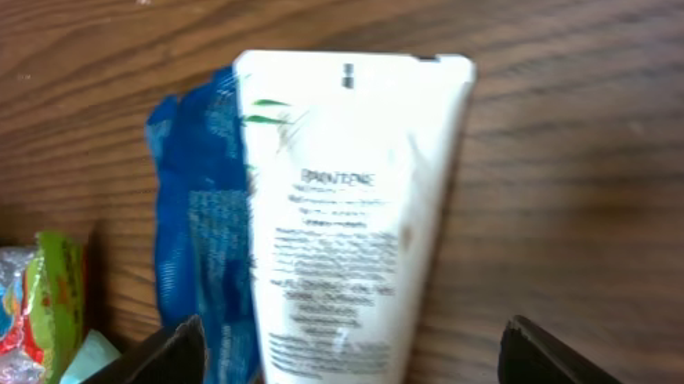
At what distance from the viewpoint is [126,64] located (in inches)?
8.32

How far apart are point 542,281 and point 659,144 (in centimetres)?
5.2

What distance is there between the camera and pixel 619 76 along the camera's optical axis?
0.126 meters

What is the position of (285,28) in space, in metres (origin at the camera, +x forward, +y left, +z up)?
(0.172, 0.022, 0.064)

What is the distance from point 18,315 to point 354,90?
191 mm

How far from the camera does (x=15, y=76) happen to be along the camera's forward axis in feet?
0.822

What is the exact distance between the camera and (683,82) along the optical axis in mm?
120

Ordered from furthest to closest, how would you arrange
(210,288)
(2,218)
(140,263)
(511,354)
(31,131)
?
(2,218)
(31,131)
(140,263)
(210,288)
(511,354)

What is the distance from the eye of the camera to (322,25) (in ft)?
0.541

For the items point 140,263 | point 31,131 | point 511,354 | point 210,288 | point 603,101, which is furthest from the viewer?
point 31,131

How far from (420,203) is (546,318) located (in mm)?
56

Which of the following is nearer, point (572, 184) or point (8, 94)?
point (572, 184)

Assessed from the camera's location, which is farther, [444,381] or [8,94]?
[8,94]

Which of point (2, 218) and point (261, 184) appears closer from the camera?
point (261, 184)

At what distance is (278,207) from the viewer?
0.451 ft

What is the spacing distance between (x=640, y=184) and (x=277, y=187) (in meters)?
0.106

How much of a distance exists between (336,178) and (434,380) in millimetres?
83

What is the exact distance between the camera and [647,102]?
124 mm

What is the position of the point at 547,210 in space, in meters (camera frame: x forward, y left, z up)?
(0.138, -0.064, -0.006)

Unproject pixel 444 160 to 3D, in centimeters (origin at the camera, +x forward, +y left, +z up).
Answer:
(13.9, -3.2, 1.0)

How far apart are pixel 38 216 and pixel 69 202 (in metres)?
0.031

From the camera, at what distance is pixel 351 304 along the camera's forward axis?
135mm

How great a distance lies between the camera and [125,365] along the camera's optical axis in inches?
2.80
